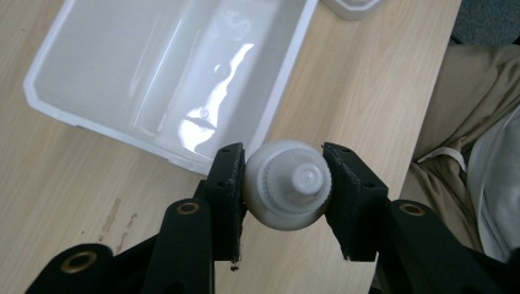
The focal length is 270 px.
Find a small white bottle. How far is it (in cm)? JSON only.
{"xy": [286, 194], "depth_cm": 8.0}
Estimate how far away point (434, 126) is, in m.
0.412
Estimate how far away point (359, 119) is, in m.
0.305
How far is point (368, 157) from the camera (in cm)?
29.7
